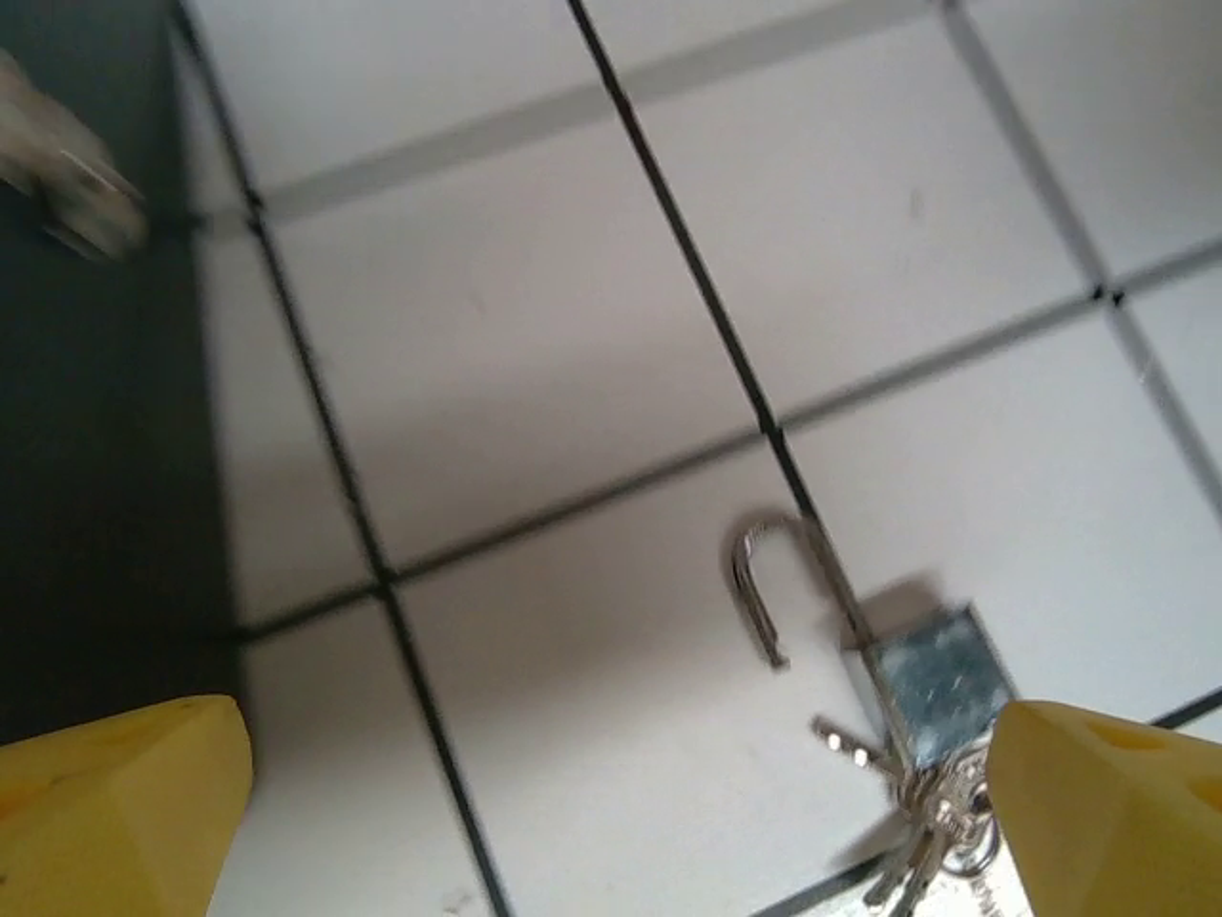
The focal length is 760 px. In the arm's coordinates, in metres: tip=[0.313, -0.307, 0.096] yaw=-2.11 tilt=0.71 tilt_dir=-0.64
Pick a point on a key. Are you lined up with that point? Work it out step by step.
Key: at (913, 812)
Where the gripper would land if it went straight down: (585, 699)
Offset right in the image ≈ 0.075 m
Offset up in the image ≈ -0.026 m
Image right, in the arm's axes = (cos(yaw), sin(yaw)) = (cos(-2.11), sin(-2.11)) = (-0.513, -0.858)
Image up, in the arm's axes = (-sin(yaw), cos(yaw)) = (0.858, -0.513)
Move = offset right * image right + offset up * image up = 0.075 * (-0.513, -0.858) + (-0.026) * (0.858, -0.513) = (-0.061, -0.051) m
New position = tip + move = (0.313, -0.307) + (-0.061, -0.051) = (0.252, -0.358) m
Distance to move = sqrt((-0.061)^2 + (-0.051)^2) = 0.080 m
Lined up (within 0.02 m)? 0.080 >= 0.02, so no
